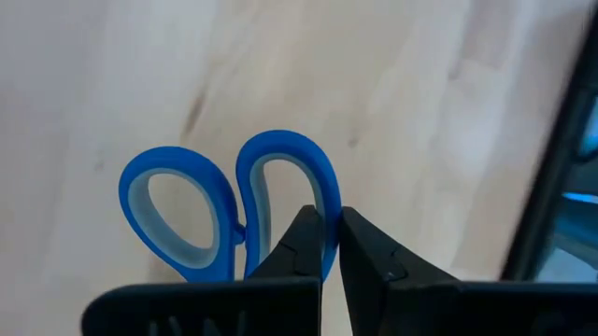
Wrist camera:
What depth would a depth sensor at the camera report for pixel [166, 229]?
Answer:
roughly 11.5 cm
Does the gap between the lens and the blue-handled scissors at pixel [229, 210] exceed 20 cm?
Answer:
no
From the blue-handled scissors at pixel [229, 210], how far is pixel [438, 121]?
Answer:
roughly 14.8 cm
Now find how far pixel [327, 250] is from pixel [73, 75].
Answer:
roughly 14.0 cm
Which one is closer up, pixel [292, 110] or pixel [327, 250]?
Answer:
pixel [327, 250]
